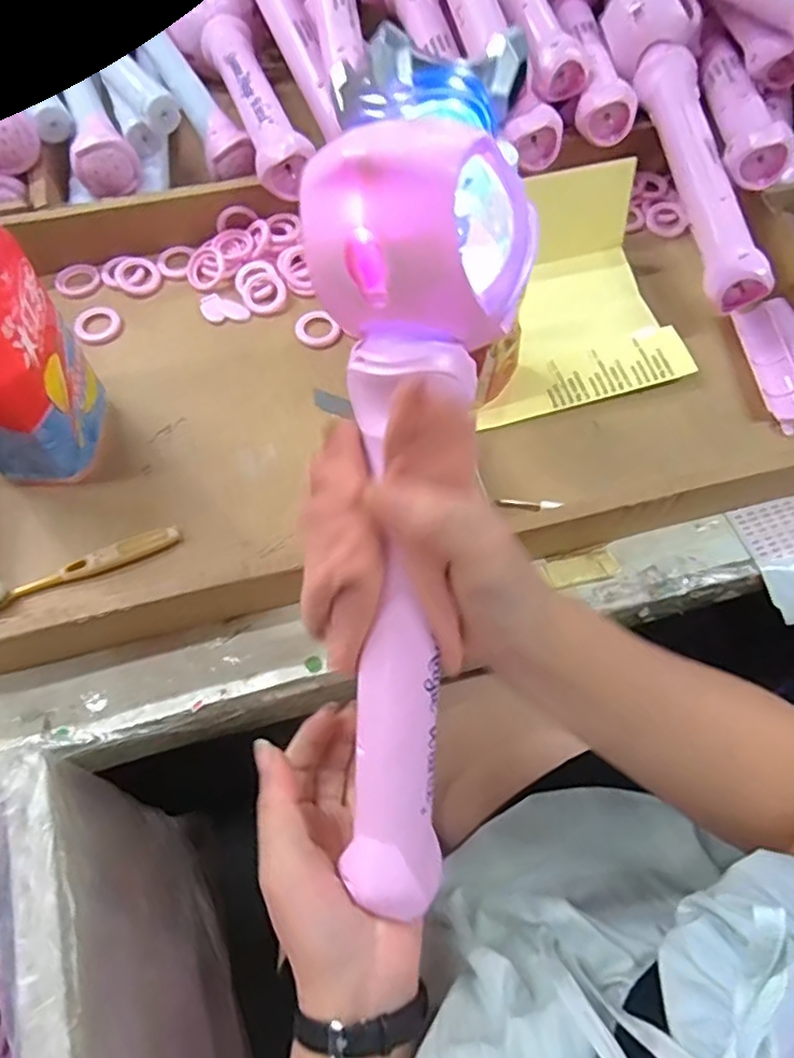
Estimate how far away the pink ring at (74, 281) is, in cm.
57.2
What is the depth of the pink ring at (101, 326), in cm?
54.4
